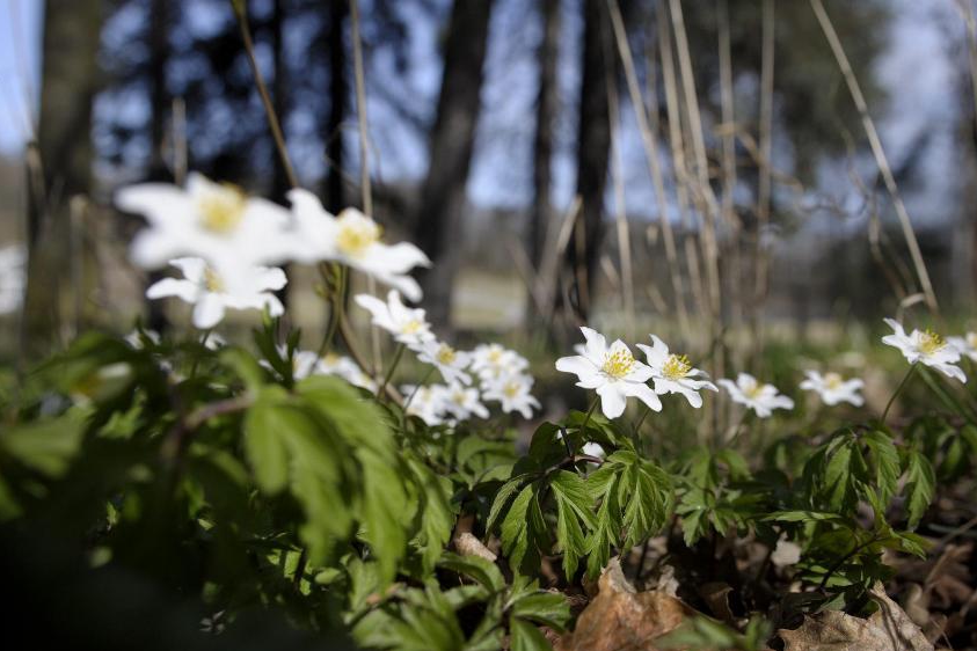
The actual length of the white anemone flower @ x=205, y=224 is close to 37 mm.
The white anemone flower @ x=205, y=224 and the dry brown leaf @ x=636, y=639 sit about 166 mm from each other.
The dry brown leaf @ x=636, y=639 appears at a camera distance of 251 mm.
